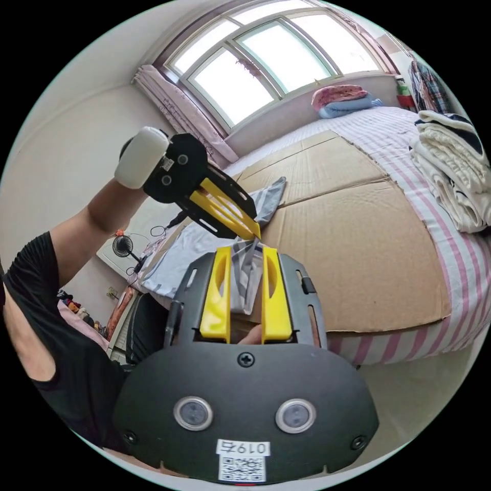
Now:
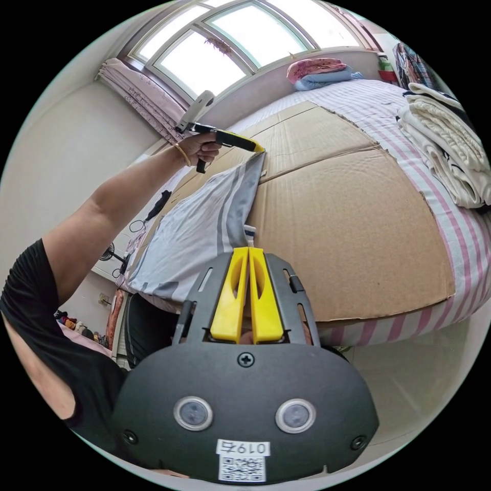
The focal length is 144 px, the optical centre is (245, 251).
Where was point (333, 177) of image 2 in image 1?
[344, 207]
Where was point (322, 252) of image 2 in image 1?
[327, 272]
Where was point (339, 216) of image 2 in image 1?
[346, 242]
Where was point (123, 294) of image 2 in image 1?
[132, 292]
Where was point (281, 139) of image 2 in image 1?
[302, 168]
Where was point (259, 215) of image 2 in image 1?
[275, 236]
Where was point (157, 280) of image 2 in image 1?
[171, 283]
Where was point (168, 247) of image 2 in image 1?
[186, 255]
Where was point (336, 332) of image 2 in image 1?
[334, 344]
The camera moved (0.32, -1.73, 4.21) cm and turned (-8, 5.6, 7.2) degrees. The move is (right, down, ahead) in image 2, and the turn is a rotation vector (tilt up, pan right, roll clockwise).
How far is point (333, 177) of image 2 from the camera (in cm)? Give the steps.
Same point in image 1: (344, 207)
Lens distortion: too large to triangulate
Estimated depth: about 28.3 cm
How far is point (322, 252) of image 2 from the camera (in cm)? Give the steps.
Same point in image 1: (327, 272)
Lens distortion: too large to triangulate
Estimated depth: about 23.5 cm
